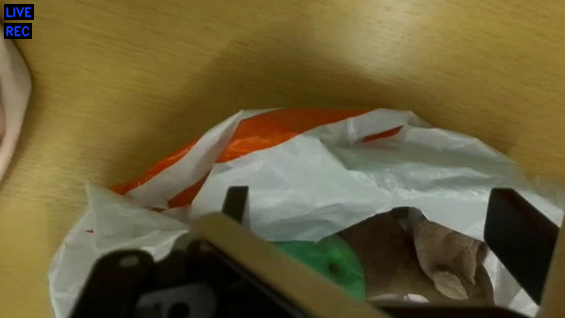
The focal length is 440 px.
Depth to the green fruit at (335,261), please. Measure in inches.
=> Estimated at 11.1 in.
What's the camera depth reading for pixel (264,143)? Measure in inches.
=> Looks like 10.2 in.
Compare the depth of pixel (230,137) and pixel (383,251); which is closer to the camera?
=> The closer one is pixel (230,137).
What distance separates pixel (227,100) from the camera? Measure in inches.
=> Pixel (227,100) sits about 12.7 in away.
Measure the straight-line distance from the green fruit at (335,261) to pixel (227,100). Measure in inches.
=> They're about 5.4 in apart.
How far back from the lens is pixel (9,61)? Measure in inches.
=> Estimated at 11.3 in.
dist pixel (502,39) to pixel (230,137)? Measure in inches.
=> approx 8.0 in
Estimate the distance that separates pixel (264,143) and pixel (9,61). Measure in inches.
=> Somewhere around 6.9 in.
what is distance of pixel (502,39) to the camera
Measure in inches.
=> The depth is 12.1 in.
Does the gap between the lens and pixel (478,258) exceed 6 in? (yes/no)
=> yes
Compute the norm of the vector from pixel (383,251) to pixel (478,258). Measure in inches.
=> Somewhere around 2.6 in.
